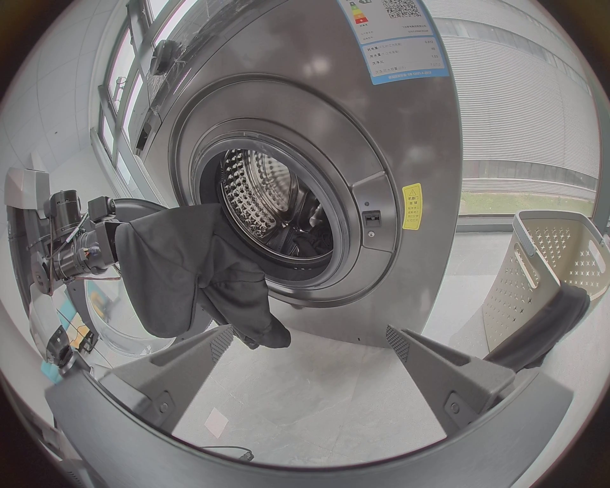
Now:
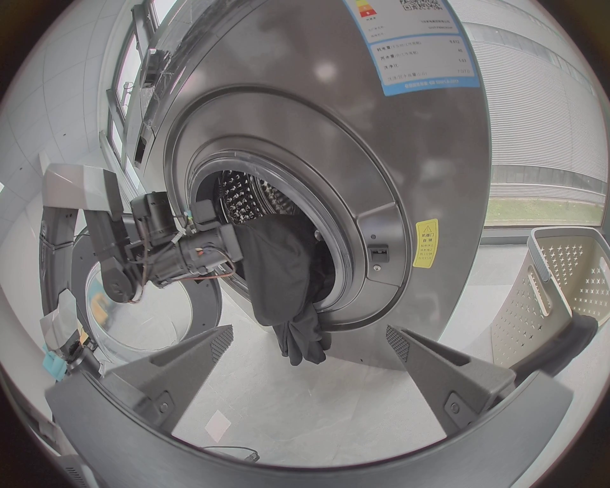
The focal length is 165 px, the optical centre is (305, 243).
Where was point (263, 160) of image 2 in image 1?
[269, 138]
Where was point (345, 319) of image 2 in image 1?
[344, 293]
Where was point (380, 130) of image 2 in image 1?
[369, 110]
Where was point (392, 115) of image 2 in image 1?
[379, 99]
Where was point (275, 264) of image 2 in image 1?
moved
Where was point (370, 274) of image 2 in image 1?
[365, 241]
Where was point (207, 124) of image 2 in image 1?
[217, 108]
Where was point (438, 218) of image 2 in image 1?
[421, 183]
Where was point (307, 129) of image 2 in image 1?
[309, 111]
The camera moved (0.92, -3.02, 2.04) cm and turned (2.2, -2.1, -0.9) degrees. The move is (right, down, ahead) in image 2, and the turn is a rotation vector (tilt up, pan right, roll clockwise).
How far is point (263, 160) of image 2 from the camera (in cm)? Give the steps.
Same point in image 1: (269, 138)
Lens distortion: too large to triangulate
Depth by eye ≈ 15.2 cm
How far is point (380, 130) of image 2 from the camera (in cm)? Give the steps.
Same point in image 1: (369, 110)
Lens distortion: too large to triangulate
Depth by eye ≈ 9.3 cm
